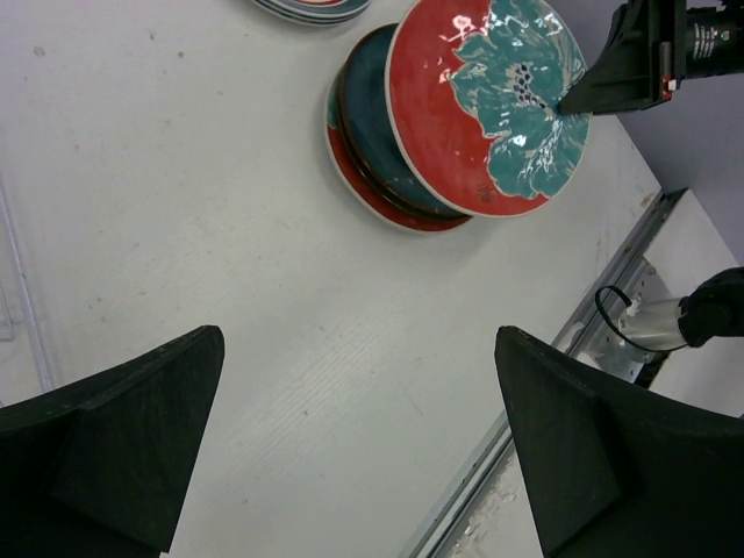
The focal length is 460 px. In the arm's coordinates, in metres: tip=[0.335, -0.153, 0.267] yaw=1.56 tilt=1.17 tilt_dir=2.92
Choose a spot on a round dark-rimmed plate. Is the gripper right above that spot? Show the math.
Round dark-rimmed plate: pixel (365, 122)
Where the gripper would land: (229, 370)
Offset right in the image ≈ 0.098 m
Offset up in the image ≈ 0.225 m
Image right, in the arm's axes = (cos(yaw), sin(yaw)) = (cos(1.56), sin(1.56)) = (0.011, 1.000)
Image up, in the arm's axes = (-sin(yaw), cos(yaw)) = (-1.000, 0.011)
Move = offset right × image right + offset up × image up = 0.098 × (0.011, 1.000) + 0.225 × (-1.000, 0.011) = (-0.224, 0.100) m
Target = tip + move = (0.335, -0.153) + (-0.224, 0.100) = (0.111, -0.053) m
Length of the move = √((-0.224)² + 0.100²) = 0.245 m
Lined up (within 0.02 m)? 0.245 ≥ 0.02, so no
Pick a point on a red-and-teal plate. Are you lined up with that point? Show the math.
Red-and-teal plate: pixel (479, 72)
Where the gripper would land: (229, 370)
Offset right in the image ≈ 0.182 m
Offset up in the image ≈ 0.263 m
Image right, in the arm's axes = (cos(yaw), sin(yaw)) = (cos(1.56), sin(1.56)) = (0.011, 1.000)
Image up, in the arm's axes = (-sin(yaw), cos(yaw)) = (-1.000, 0.011)
Move = offset right × image right + offset up × image up = 0.182 × (0.011, 1.000) + 0.263 × (-1.000, 0.011) = (-0.261, 0.185) m
Target = tip + move = (0.335, -0.153) + (-0.261, 0.185) = (0.074, 0.032) m
Length of the move = √((-0.261)² + 0.185²) = 0.320 m
Lined up (within 0.02 m)? 0.320 ≥ 0.02, so no
